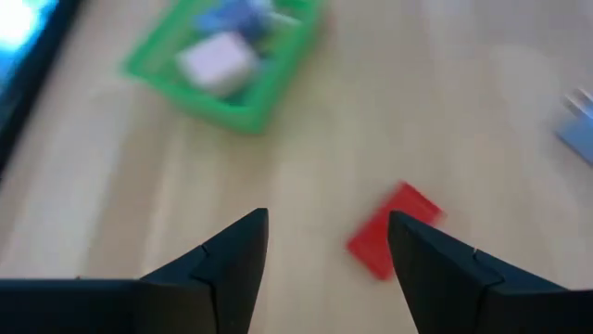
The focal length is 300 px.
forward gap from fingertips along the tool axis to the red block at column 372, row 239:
7.4 centimetres
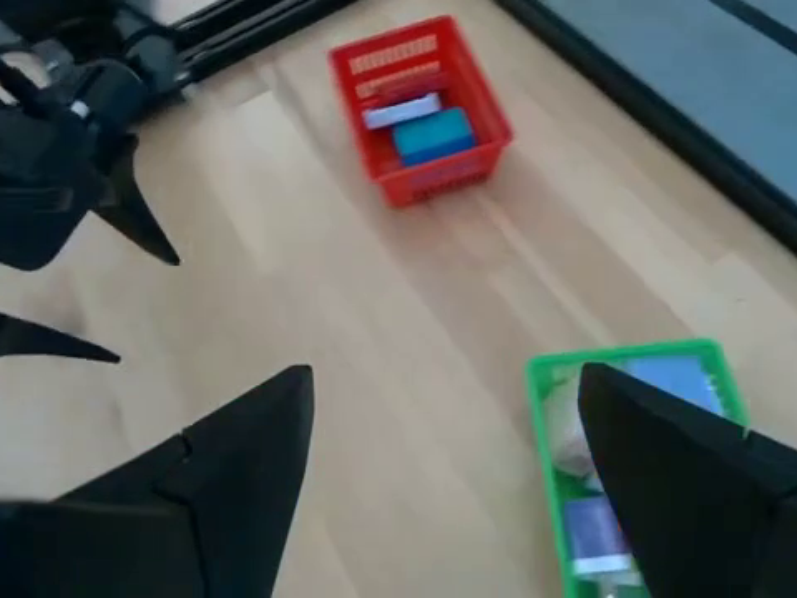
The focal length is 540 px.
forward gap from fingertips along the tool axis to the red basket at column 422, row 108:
38.6 centimetres
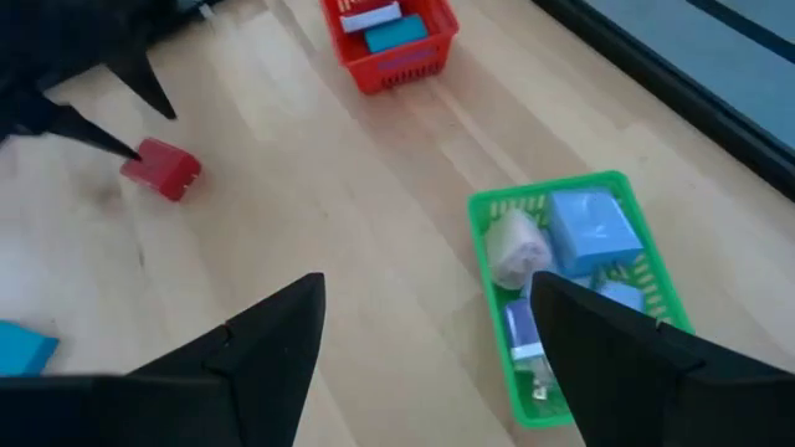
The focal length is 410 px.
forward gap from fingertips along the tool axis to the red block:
27.3 centimetres
